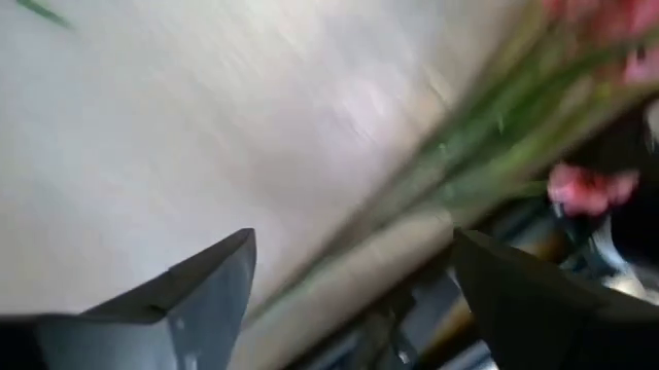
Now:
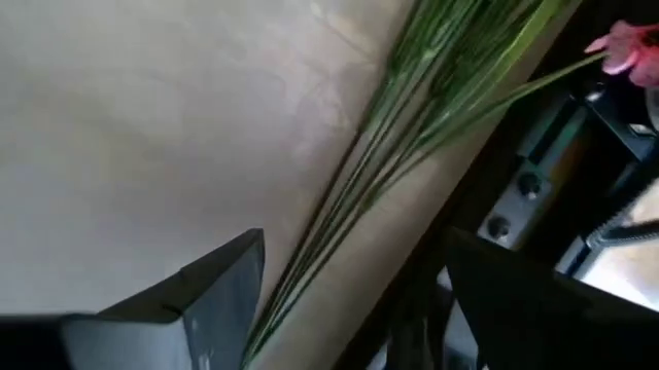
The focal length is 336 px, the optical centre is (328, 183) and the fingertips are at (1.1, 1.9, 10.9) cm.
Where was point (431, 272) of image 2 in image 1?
[410, 287]
